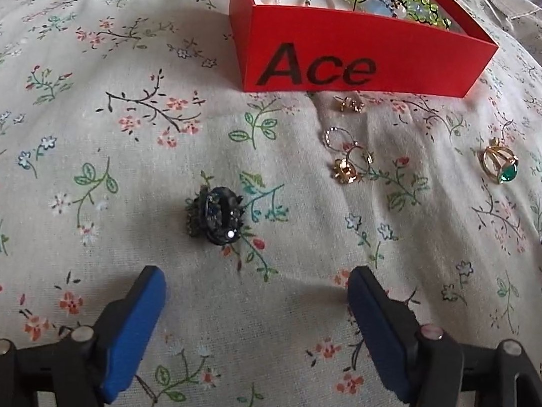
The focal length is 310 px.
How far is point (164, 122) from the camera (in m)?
0.148
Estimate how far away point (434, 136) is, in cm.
16.3
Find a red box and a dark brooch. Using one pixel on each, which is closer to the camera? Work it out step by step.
Red box: at (288, 47), depth: about 14.5 cm
Dark brooch: at (216, 210), depth: about 12.1 cm
Compare the depths: 12.1 < 14.5
Closer: dark brooch
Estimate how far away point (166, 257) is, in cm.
11.9
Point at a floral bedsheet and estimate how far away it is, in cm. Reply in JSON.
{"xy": [66, 99], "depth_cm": 14.4}
